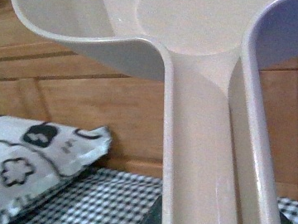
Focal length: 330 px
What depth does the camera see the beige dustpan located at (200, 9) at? approx. 203 millimeters
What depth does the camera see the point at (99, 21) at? approx. 234 millimeters
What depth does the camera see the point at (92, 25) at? approx. 231 millimeters
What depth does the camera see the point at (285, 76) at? approx. 514 millimeters
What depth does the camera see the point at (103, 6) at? approx. 239 millimeters
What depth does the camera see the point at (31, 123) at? approx. 790 millimeters
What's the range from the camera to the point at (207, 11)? approx. 200 millimeters
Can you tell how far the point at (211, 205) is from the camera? approx. 89 millimeters
